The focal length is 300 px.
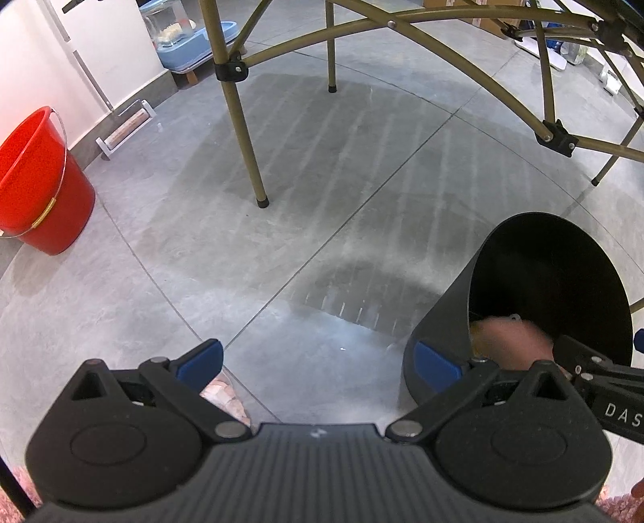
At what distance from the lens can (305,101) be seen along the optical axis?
2.401 feet

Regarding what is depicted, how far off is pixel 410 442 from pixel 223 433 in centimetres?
4.2

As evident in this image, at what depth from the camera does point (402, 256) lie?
530 millimetres

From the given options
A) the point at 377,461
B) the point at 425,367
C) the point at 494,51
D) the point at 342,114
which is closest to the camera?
the point at 377,461

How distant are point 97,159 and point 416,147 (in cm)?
95.8

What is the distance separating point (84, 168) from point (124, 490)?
1069 millimetres

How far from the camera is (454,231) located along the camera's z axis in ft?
1.79

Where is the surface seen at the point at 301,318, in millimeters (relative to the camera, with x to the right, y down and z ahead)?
(-31, 83, 496)

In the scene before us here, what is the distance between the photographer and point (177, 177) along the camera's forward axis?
64.8 centimetres

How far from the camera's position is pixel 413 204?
0.57 metres

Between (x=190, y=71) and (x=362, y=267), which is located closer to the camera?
(x=362, y=267)

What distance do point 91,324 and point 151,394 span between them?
0.62 m

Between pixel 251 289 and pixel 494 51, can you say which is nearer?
pixel 251 289

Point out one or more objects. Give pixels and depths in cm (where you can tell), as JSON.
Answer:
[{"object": "glossy grey tiled floor", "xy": [169, 290], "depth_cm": 53.2}, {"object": "wire handle", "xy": [45, 213]}, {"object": "blue tray", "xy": [189, 40], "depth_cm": 70.8}, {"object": "white wall", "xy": [117, 52], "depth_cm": 55.8}]

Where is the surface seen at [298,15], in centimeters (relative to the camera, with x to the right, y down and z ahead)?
(-10.7, -124.4, 108.2)

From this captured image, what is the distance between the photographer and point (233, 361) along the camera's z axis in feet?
1.55

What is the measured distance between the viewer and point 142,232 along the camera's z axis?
0.59 meters

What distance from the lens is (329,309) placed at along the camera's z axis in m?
0.50
